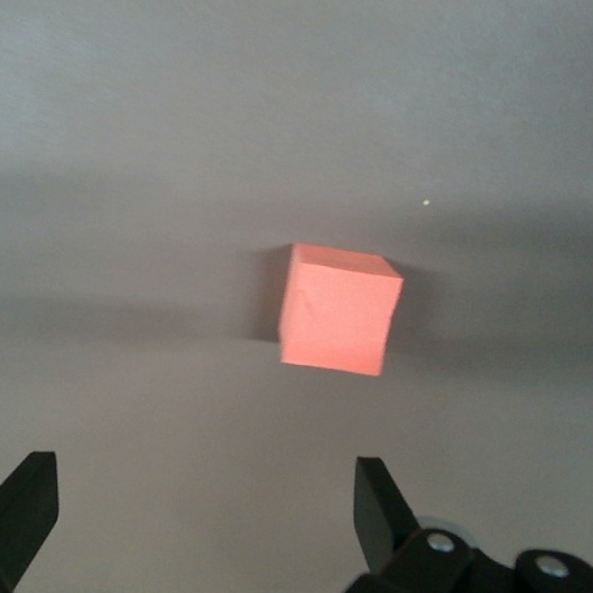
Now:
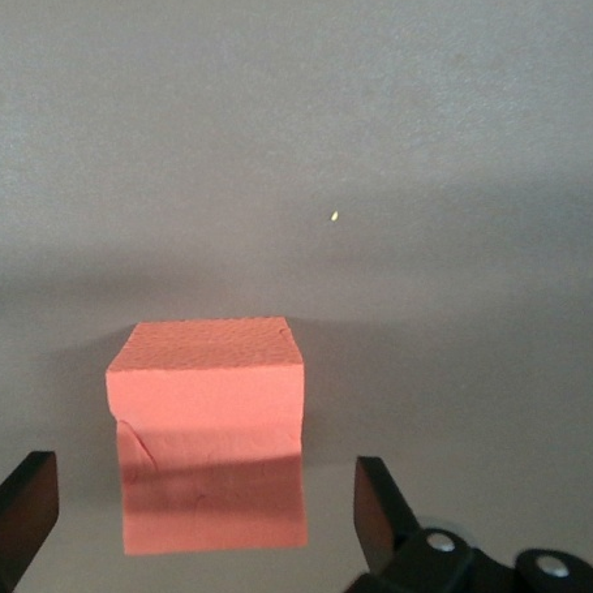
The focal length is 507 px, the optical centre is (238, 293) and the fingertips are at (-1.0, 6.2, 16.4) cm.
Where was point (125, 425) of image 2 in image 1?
[303, 292]
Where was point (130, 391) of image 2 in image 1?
[311, 274]
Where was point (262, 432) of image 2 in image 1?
[371, 308]
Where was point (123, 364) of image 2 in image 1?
[306, 260]
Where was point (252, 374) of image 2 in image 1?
[374, 278]
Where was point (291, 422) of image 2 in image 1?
[387, 307]
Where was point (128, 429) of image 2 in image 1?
[303, 294]
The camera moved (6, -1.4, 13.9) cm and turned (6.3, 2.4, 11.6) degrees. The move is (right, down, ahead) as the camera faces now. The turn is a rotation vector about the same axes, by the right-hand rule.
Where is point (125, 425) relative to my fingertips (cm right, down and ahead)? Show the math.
Match in image 1: (303, 292)
Lens distortion: small
Without the rotation = (303, 292) rotated by (-6.3, -2.4, -11.6) degrees = (286, 337)
Parallax in x = 286 - 125 = 161 px
Pixels from centre = 286 - 238 = 48 px
Depth = (focal length * move right - pixels from centre * move ahead) / parallax = (507 * 6 - 48 * 13.9) / 161 = (3042 - 667.2) / 161 = 2374.8 / 161 = 14.8 cm
Right of the camera = (x - centre x) * depth / focal length = (125 - 238) * 14.8 / 507 = -3.3 cm
Down from the camera = (y - centre y) * depth / focal length = (425 - 293) * 14.8 / 507 = 3.9 cm
Offset = (right, down, depth) - fingertips = (-3.3, 3.9, 14.8) - (-1.0, 6.2, 16.4) = (-2.3, -2.3, -1.6) cm
Between the fingers? no
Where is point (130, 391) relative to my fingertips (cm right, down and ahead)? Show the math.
Match in image 1: (311, 274)
Lens distortion: small
Without the rotation = (311, 274) rotated by (-6.3, -2.4, -11.6) degrees = (290, 317)
Parallax in x = 290 - 130 = 160 px
Pixels from centre = 290 - 238 = 52 px
Depth = (focal length * move right - pixels from centre * move ahead) / parallax = (507 * 6 - 52 * 13.9) / 160 = (3042 - 722.8) / 160 = 2319.2 / 160 = 14.5 cm
Right of the camera = (x - centre x) * depth / focal length = (130 - 238) * 14.5 / 507 = -3.1 cm
Down from the camera = (y - centre y) * depth / focal length = (391 - 293) * 14.5 / 507 = 2.8 cm
Offset = (right, down, depth) - fingertips = (-3.1, 2.8, 14.5) - (-1.0, 6.2, 16.4) = (-2.1, -3.4, -1.9) cm
Between the fingers? no
